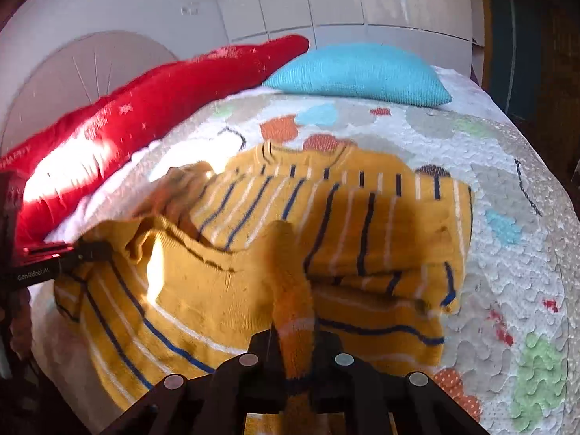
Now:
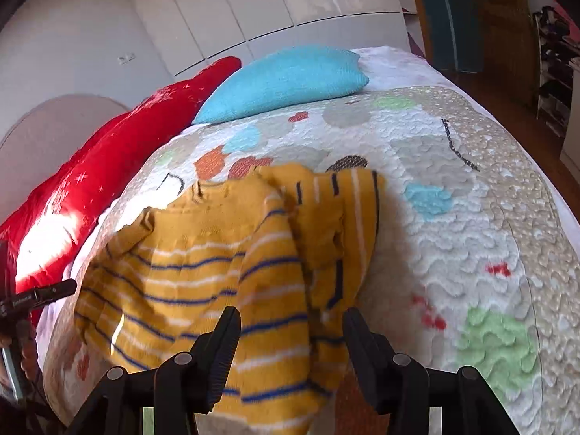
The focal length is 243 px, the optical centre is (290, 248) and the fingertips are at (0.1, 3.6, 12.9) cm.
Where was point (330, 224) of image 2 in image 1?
[436, 223]
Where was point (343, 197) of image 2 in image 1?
[445, 201]
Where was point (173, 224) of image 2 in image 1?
[239, 178]
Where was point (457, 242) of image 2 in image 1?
[524, 272]
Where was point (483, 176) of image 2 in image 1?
[544, 222]
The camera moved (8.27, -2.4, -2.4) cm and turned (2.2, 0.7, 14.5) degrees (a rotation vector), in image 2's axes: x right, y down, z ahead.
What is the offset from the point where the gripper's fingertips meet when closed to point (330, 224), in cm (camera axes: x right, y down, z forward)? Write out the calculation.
In image 1: (436, 223)
Lens distortion: too large to triangulate
Depth by eye ≈ 21.0 cm
Right of the camera = (x − centre x) × depth / focal length = (330 − 290) × 21.0 / 243 = 3.5 cm
Down from the camera = (y − centre y) × depth / focal length = (224 − 248) × 21.0 / 243 = -2.1 cm
Offset = (right, down, depth) − fingertips = (3.5, -2.1, 21.0) − (0.1, 3.6, 12.9) = (3.4, -5.7, 8.1) cm
Between the fingers? no
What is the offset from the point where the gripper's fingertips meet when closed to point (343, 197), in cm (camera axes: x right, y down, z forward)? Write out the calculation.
In image 1: (445, 201)
Lens distortion: too large to triangulate
Depth by eye ≈ 22.6 cm
Right of the camera ≈ 5.0 cm
Down from the camera ≈ -4.9 cm
Offset = (right, down, depth) − fingertips = (5.0, -4.9, 22.6) − (0.1, 3.6, 12.9) = (4.9, -8.5, 9.7) cm
Between the fingers? no
